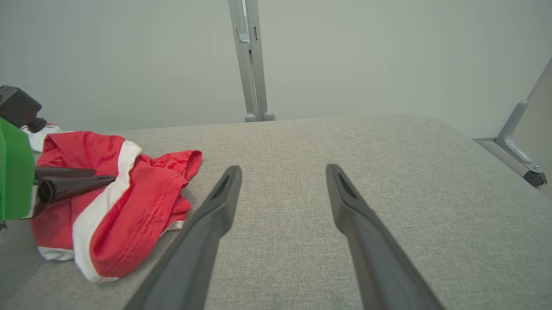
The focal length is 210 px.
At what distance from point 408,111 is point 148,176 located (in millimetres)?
778

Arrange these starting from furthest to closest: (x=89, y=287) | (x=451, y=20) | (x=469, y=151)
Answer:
(x=451, y=20), (x=469, y=151), (x=89, y=287)

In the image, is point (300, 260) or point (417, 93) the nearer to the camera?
point (300, 260)

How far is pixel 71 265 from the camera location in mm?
188

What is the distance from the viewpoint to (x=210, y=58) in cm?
60.1

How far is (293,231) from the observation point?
21.0cm

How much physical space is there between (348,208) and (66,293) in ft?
0.813

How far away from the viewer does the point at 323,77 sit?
64.2 centimetres

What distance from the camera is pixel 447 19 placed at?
555 mm

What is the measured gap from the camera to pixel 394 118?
1.301 feet

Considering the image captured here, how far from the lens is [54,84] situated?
62.0 centimetres

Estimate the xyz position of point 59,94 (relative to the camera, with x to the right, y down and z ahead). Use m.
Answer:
(-0.682, -0.187, 0.639)

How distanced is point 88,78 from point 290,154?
699mm

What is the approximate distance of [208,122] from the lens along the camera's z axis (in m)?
0.709

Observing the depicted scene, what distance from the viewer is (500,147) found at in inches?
30.35

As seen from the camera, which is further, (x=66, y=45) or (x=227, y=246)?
(x=66, y=45)

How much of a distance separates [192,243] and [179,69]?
2.176ft

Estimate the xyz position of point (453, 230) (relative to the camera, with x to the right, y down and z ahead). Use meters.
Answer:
(0.178, 0.077, 0.205)

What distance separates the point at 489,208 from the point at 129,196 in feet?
1.240

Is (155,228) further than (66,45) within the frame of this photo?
No

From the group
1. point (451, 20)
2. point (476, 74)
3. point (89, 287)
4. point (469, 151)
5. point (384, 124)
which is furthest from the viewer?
point (476, 74)

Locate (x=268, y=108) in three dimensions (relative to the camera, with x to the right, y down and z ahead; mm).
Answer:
(-20, -147, 695)

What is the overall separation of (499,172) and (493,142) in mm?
763
